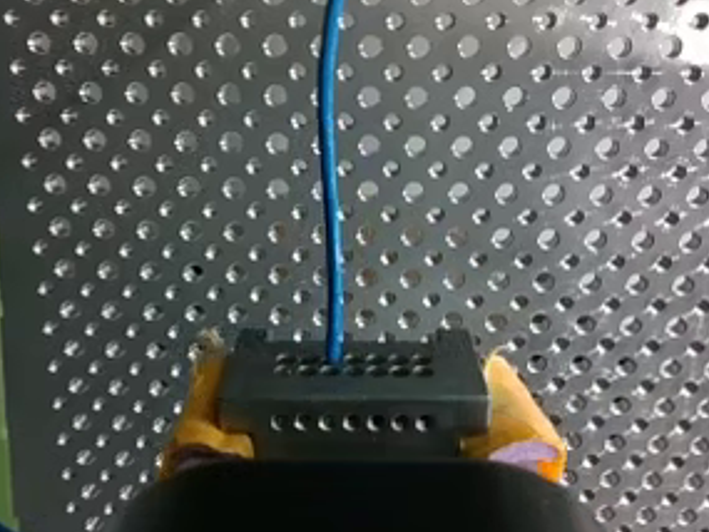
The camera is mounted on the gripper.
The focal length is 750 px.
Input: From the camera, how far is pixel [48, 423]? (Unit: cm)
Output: about 37.3 cm
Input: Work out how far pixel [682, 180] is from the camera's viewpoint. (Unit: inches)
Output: about 12.7 in
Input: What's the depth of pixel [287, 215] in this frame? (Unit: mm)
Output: about 334 mm
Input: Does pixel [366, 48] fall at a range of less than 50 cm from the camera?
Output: yes
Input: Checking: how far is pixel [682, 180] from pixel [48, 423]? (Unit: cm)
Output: about 31.9 cm
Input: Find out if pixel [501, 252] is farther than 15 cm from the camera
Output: yes
